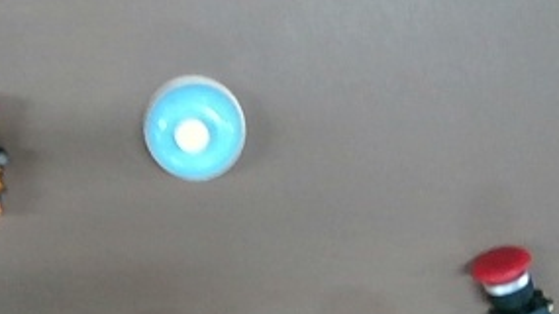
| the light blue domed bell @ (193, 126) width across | 2.4 inches. |
